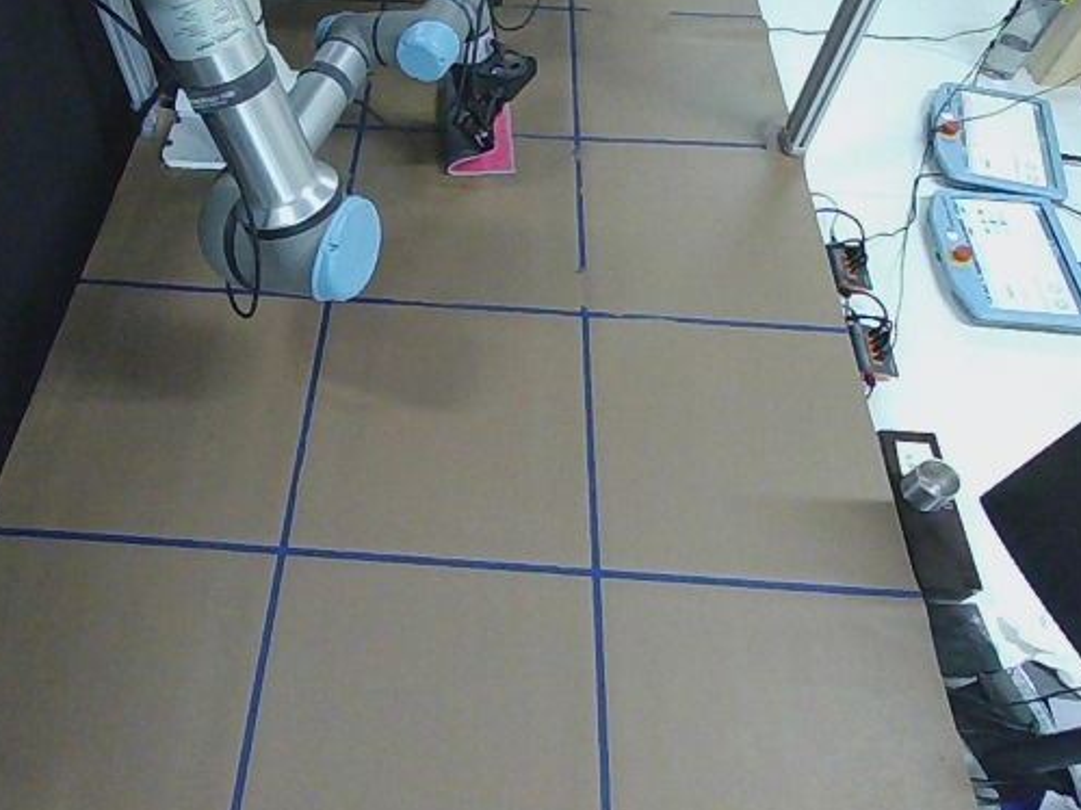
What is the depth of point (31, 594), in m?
0.990
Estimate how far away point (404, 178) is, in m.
1.405
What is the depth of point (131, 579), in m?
1.002
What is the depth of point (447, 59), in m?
1.075
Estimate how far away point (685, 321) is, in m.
1.229
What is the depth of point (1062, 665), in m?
1.018
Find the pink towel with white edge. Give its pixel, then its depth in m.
(501, 159), 1.411 m
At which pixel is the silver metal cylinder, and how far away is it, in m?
(928, 486), 1.082 m
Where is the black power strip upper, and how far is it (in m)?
(848, 258), 1.377 m
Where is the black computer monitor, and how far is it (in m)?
(1060, 516), 0.889 m
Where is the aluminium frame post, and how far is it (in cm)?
(850, 37), 123.4 cm
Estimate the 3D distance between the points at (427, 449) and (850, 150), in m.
1.101
